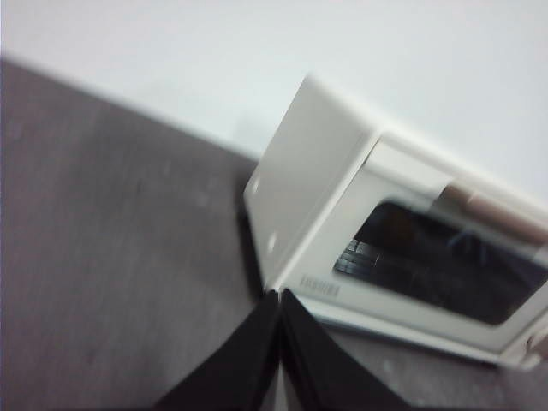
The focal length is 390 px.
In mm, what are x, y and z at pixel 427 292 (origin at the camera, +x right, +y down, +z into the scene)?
(144, 84, 381)

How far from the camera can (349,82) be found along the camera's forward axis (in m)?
0.72

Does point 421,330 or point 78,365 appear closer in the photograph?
point 78,365

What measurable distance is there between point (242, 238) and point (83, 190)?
0.18 m

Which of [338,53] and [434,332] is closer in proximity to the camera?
[434,332]

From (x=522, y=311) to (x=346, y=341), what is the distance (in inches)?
7.71

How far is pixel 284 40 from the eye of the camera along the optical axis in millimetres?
672

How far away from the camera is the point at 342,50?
69.2 centimetres

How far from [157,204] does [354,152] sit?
25.3 centimetres

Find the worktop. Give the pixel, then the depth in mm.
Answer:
[104, 258], 331 mm

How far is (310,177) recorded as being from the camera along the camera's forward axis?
34.6 cm

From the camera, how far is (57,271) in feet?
0.97

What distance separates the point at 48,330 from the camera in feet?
0.83

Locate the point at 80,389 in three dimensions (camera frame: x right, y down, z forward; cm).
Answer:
(-11.8, 10.8, 23.1)

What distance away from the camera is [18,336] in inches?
9.38

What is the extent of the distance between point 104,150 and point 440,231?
40.2cm

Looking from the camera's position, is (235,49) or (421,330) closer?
(421,330)

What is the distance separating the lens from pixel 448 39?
709mm
